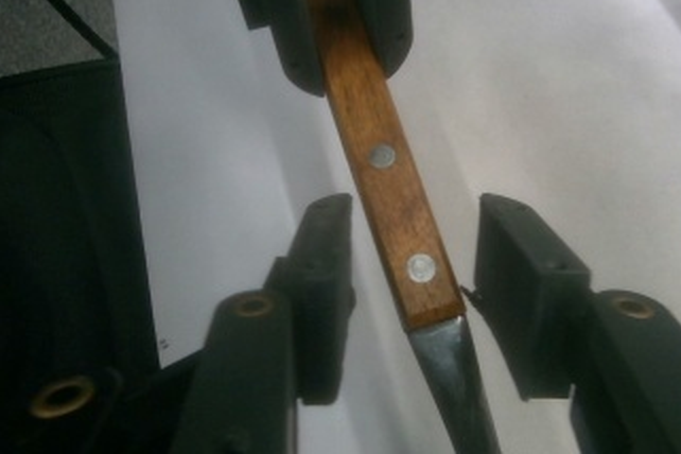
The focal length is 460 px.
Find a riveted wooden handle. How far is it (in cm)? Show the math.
Pixel: (378, 151)
Edges: (349, 157), (403, 139)
Apparent size = sqrt((403 - 349)^2 + (157 - 139)^2) = 57 px
Real size: about 1.3 cm
Distance = focal length * real size / apparent size = 460 * 1.3 / 57 = 10.5 cm
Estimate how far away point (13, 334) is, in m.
0.162
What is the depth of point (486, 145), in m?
0.166
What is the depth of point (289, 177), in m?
0.160
